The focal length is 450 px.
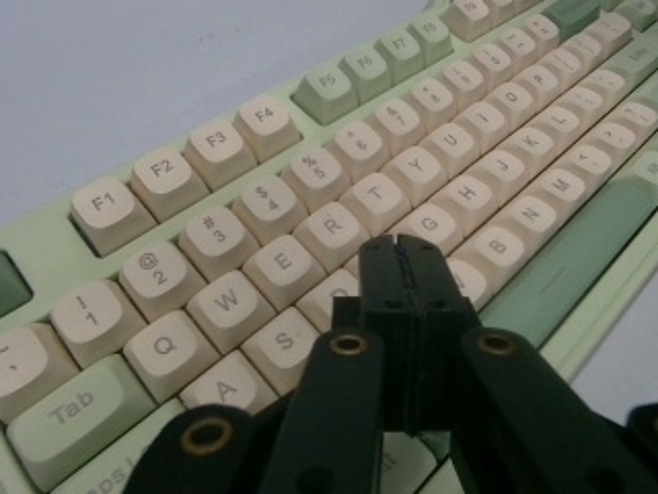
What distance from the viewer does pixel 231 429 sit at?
60 mm

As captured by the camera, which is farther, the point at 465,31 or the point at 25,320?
the point at 465,31

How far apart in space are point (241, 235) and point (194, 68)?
13.6cm

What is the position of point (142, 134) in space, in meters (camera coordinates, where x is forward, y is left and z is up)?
(0.200, 0.082, 0.049)

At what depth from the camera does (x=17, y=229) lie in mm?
133

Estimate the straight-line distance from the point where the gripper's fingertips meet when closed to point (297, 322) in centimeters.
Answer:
2.7

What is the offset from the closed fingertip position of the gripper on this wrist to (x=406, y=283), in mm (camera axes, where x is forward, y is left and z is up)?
(-28, 0, 1)

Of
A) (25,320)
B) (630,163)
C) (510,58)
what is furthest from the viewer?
(510,58)

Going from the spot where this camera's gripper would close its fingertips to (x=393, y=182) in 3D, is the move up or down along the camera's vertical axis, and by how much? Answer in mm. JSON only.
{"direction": "up", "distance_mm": 29}

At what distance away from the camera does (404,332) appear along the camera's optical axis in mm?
77

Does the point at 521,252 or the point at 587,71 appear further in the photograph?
the point at 587,71

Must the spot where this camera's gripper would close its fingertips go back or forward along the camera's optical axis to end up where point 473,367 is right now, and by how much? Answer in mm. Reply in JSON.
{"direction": "back", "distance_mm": 48}

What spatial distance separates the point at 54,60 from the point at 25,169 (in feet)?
0.24

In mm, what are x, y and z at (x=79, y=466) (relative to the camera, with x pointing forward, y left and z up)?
(102, 56, -49)

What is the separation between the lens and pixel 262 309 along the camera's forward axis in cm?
12.2

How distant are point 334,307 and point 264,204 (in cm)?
5.8

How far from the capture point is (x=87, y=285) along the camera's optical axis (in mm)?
118

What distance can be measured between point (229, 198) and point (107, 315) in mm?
49

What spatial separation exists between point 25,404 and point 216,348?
0.145 ft

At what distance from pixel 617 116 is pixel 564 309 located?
96mm

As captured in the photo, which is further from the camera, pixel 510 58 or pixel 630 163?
pixel 510 58

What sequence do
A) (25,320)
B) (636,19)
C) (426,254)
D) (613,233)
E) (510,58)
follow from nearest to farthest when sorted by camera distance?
1. (426,254)
2. (25,320)
3. (613,233)
4. (510,58)
5. (636,19)

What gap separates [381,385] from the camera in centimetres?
6.3

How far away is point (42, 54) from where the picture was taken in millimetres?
230

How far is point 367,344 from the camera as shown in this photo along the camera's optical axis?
71 millimetres

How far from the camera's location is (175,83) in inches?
8.65

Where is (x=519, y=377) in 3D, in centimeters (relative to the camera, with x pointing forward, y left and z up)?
(6.1, -2.7, -1.8)
